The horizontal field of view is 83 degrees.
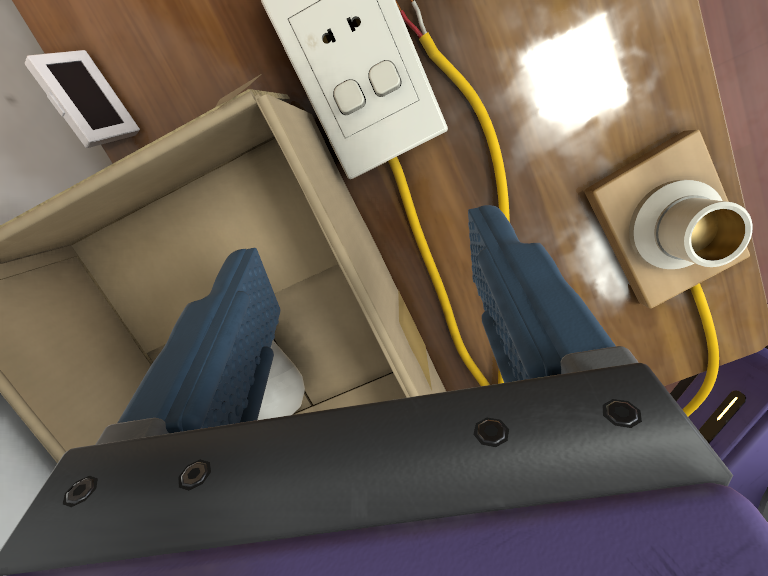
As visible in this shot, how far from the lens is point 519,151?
0.299 meters

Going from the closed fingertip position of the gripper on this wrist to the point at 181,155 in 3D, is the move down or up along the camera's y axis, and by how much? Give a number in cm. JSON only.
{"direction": "up", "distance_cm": 6.0}

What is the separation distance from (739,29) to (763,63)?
0.238 feet

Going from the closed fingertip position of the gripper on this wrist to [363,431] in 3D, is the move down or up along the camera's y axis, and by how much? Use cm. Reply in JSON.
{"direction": "down", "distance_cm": 3.0}

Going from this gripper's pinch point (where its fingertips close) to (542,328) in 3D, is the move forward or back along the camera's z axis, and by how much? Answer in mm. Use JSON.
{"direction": "back", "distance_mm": 64}

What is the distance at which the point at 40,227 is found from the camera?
23.0cm

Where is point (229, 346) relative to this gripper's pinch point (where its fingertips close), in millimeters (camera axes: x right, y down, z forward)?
(-33, 24, -45)

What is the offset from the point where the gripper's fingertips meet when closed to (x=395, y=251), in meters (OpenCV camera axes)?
(0.014, -0.018, 0.168)

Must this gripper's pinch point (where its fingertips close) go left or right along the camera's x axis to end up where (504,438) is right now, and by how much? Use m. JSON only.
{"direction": "right", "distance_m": 0.022}

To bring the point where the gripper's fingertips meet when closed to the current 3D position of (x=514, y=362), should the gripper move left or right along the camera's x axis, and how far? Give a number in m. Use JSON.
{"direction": "right", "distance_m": 0.038}

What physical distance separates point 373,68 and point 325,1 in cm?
4.4

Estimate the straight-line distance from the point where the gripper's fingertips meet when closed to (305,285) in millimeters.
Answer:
182

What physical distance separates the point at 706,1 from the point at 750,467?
0.711 metres

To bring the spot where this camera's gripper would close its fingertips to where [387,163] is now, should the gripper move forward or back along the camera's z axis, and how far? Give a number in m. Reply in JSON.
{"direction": "forward", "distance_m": 0.150}

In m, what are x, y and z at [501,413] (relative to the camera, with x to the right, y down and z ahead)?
(0.017, 0.018, 0.062)

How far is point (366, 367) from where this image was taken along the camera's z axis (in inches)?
13.61

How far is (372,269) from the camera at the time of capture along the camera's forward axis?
0.257 meters

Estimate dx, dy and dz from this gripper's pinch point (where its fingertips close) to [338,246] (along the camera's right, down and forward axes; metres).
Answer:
(-0.017, -0.011, 0.056)

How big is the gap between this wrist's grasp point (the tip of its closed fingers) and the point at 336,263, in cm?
16.9

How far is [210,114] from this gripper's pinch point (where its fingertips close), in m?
0.108
